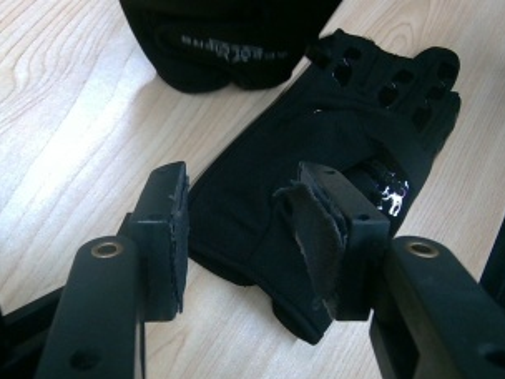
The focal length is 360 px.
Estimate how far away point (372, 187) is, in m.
0.203
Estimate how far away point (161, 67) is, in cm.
19.9
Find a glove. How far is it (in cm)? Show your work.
Location: (361, 120)
Endpoints: (261, 114), (404, 215)
Size in the image = √((404 − 261)² + (215 − 114)²) = 175 px
Real size ≈ 10.0 cm
Distance from the camera = focal length × real size / size in the image = 360 × 10.0 / 175 = 20.6 cm
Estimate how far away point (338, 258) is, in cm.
8.2
